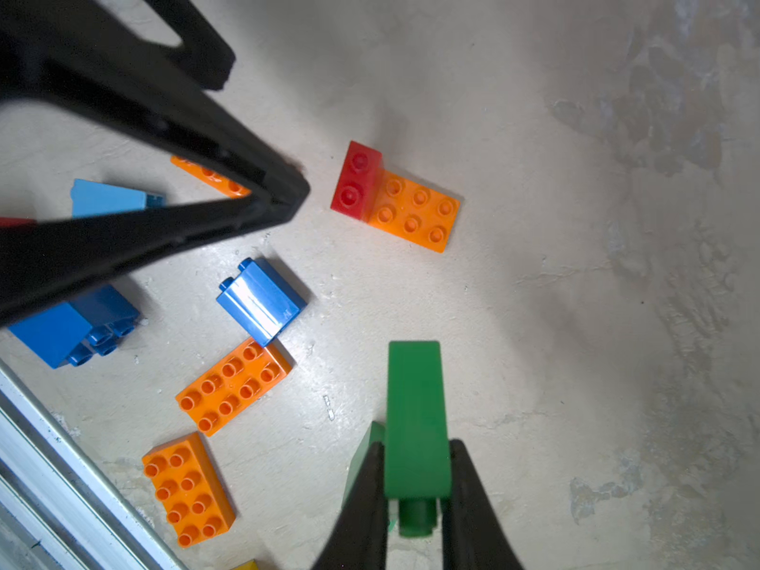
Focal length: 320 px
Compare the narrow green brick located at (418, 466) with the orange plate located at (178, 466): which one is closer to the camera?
the narrow green brick
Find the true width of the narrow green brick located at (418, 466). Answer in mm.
16 millimeters
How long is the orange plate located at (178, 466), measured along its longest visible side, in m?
0.063 meters
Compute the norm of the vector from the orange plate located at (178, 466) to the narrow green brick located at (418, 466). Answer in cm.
19.8 centimeters
